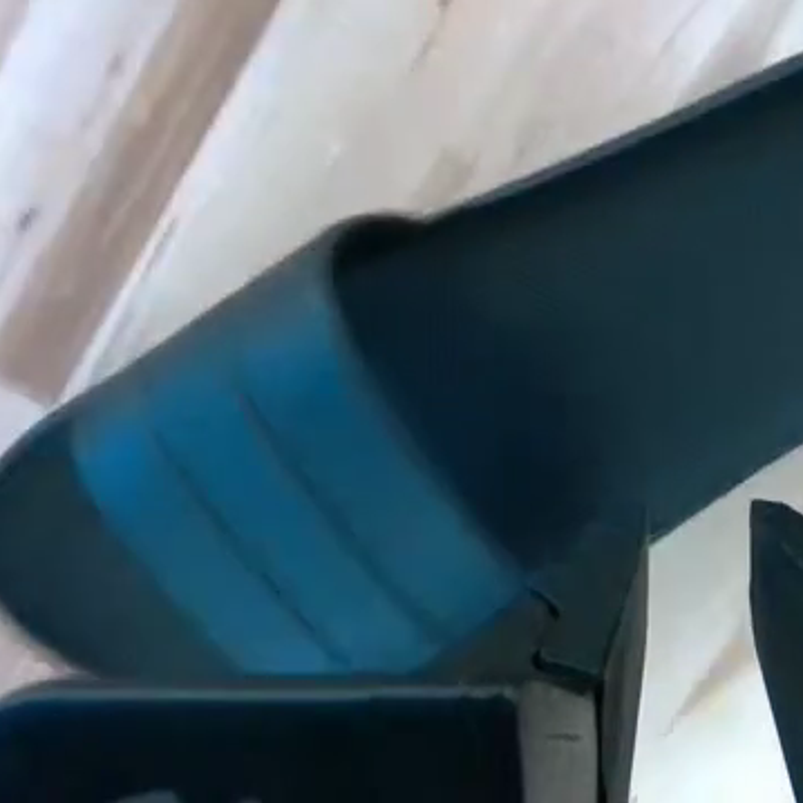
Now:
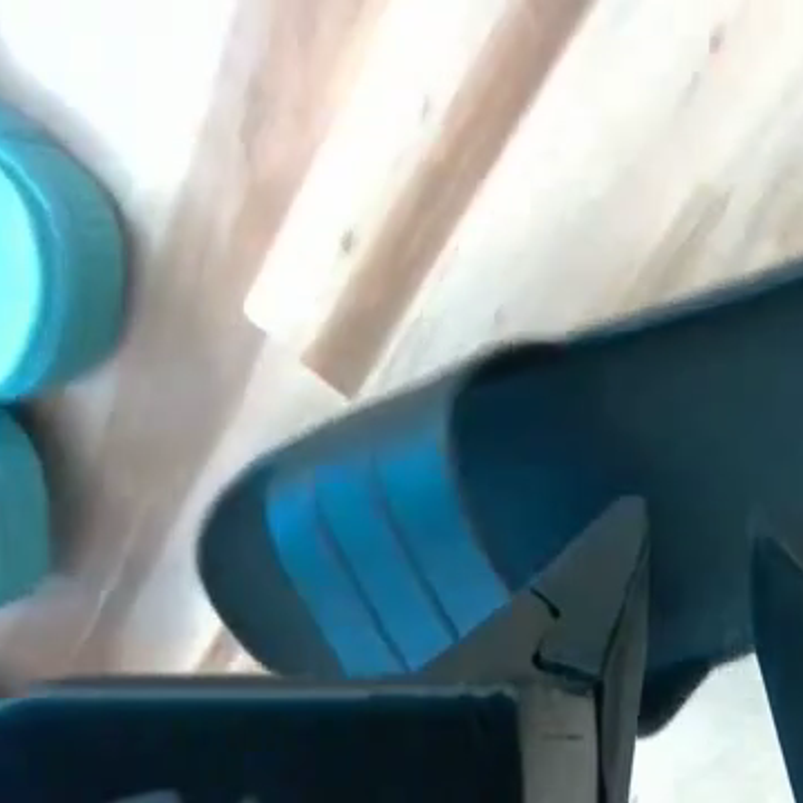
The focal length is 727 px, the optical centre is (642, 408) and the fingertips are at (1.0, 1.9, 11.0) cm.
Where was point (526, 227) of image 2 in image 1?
[255, 195]
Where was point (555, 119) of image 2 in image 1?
[279, 76]
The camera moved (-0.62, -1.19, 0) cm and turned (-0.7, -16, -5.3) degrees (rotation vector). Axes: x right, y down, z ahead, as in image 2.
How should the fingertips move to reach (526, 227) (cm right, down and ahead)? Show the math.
Match in image 1: (255, 195)
Lens distortion: small
Without the rotation = (255, 195) rotated by (0.7, 16, 5.3) degrees = (505, 183)
Disparity in y = 183 - 227 = -44 px
Pixels from centre = 183 - 408 = -225 px
Depth = (focal length * move down - pixels from centre * move ahead) / disparity = (727 * (-1.19) - (-225) * 0) / (-44) = (-865.13 - 0) / (-44) = -865.13 / (-44) = 19.7 cm
Right of the camera = (x - centre x) * depth / focal length = (526 - 642) * 19.7 / 727 = -3.1 cm
Down from the camera = (y - centre y) * depth / focal length = (227 - 408) * 19.7 / 727 = -4.9 cm
From the fingertips = (right, down, depth) - fingertips = (-3.1, -4.9, 19.7) - (1.0, 1.9, 11.0) = (-4.1, -6.8, 8.7) cm
Would the fingertips close on that exact spot? no
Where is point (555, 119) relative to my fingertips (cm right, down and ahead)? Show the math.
Match in image 1: (279, 76)
Lens distortion: small
Without the rotation = (279, 76) rotated by (0.7, 16, 5.3) degrees = (534, 73)
Disparity in y = 73 - 119 = -46 px
Pixels from centre = 73 - 408 = -335 px
Depth = (focal length * move down - pixels from centre * move ahead) / disparity = (727 * (-1.19) - (-335) * 0) / (-46) = (-865.13 - 0) / (-46) = -865.13 / (-46) = 18.8 cm
Right of the camera = (x - centre x) * depth / focal length = (555 - 642) * 18.8 / 727 = -2.2 cm
Down from the camera = (y - centre y) * depth / focal length = (119 - 408) * 18.8 / 727 = -7.5 cm
From the fingertips = (right, down, depth) - fingertips = (-2.2, -7.5, 18.8) - (1.0, 1.9, 11.0) = (-3.2, -9.4, 7.8) cm
Would the fingertips close on that exact spot? no
